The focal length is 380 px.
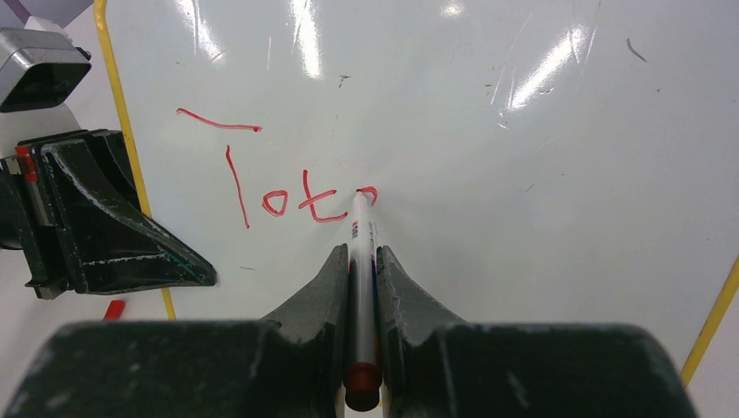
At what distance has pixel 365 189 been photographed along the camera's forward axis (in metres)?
0.212

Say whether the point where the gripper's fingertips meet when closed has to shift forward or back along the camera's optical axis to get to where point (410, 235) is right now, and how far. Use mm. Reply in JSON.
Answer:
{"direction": "forward", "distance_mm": 70}

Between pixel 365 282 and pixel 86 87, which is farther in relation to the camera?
pixel 86 87

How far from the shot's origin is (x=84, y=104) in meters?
0.502

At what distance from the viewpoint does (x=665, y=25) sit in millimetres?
157

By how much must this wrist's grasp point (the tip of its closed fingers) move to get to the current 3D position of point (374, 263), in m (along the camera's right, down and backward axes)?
(0.004, 0.003, 0.010)

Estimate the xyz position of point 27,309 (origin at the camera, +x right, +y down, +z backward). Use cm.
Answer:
(-33.3, 9.7, -36.6)

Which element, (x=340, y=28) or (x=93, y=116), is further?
(x=93, y=116)

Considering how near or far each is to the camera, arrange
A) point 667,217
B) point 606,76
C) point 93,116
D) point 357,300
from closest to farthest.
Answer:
point 357,300 < point 606,76 < point 667,217 < point 93,116

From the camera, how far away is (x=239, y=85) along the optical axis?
19.9 centimetres

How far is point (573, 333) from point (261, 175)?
205 millimetres

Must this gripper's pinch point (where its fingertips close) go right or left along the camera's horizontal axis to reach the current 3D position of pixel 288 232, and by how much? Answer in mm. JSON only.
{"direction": "left", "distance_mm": 47}

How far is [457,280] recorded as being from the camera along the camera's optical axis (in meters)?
0.226

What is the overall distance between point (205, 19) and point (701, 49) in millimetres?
226

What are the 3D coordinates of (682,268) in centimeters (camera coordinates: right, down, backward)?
(16.8, 3.1, -19.9)

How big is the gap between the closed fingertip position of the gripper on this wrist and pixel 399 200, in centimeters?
6.8

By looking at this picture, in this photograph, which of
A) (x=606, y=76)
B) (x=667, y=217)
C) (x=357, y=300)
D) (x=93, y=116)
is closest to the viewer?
(x=357, y=300)

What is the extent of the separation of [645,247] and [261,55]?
22.4 centimetres

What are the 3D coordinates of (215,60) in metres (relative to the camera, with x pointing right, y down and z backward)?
(-0.079, -0.078, -0.195)

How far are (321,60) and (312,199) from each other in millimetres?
77

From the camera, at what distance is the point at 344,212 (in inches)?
8.69

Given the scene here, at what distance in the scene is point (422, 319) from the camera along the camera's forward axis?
0.078m

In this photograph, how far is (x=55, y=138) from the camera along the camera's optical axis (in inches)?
9.10

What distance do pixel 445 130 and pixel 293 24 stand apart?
0.091 metres

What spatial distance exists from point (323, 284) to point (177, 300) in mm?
227

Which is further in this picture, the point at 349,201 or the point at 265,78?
the point at 349,201

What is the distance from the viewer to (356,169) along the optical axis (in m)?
0.208
